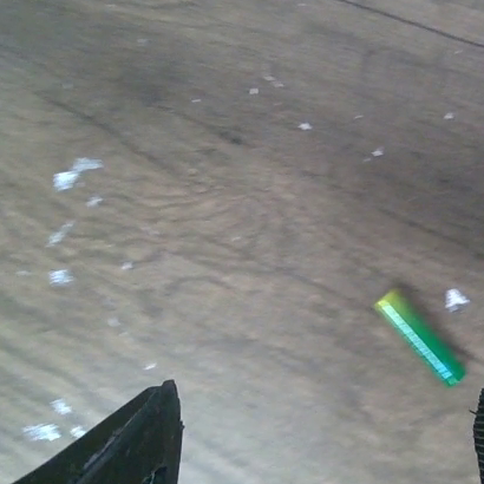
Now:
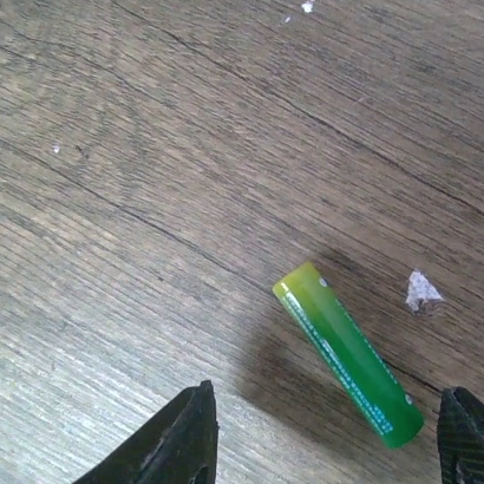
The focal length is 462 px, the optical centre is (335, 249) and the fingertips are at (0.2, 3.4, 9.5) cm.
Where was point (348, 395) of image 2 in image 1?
[420, 364]
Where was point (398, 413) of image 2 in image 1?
[452, 366]
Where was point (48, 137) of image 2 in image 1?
[230, 231]
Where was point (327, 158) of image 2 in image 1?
[396, 232]
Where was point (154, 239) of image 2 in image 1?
[298, 284]
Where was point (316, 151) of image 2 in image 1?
[389, 228]
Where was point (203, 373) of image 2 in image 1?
[334, 362]
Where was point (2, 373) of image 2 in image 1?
[204, 376]
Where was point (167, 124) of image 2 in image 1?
[302, 219]
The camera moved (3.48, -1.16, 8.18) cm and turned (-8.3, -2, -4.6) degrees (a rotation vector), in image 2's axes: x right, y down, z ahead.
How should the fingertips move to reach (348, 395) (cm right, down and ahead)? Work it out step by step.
In image 1: (420, 364)
Lens distortion: small
Corrected for the turn = (420, 364) rotated by (8.3, 2, 4.6) degrees = (428, 302)
Parallax in y = 302 − 395 = -93 px
Pixels from centre = 302 − 249 = 53 px
Depth = (focal length × move down − pixels from centre × move ahead) / parallax = (462 × (-1.16) − 53 × 8.18) / (-93) = (-535.92 − 433.54) / (-93) = -969.46 / (-93) = 10.4 cm
Right of the camera = (x − centre x) × depth / focal length = (348 − 335) × 10.4 / 462 = 0.3 cm
Down from the camera = (y − centre y) × depth / focal length = (395 − 249) × 10.4 / 462 = 3.3 cm
Offset = (right, down, depth) − fingertips = (0.3, 3.3, 10.4) − (0.2, 3.4, 9.5) = (0.1, -0.1, 0.9) cm
Between the fingers? maybe
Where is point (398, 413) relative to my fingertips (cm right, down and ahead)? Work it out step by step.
In image 1: (452, 366)
Lens distortion: small
Corrected for the turn = (452, 366) rotated by (8.3, 2, 4.6) degrees = (459, 307)
Parallax in y = 307 − 413 = -106 px
Pixels from centre = 307 − 249 = 58 px
Depth = (focal length × move down − pixels from centre × move ahead) / parallax = (462 × (-1.16) − 58 × 8.18) / (-106) = (-535.92 − 474.44) / (-106) = -1010.36 / (-106) = 9.5 cm
Right of the camera = (x − centre x) × depth / focal length = (398 − 335) × 9.5 / 462 = 1.3 cm
Down from the camera = (y − centre y) × depth / focal length = (413 − 249) × 9.5 / 462 = 3.4 cm
Offset = (right, down, depth) − fingertips = (1.3, 3.4, 9.5) − (0.2, 3.4, 9.5) = (1.1, 0.0, 0.0) cm
Between the fingers? yes
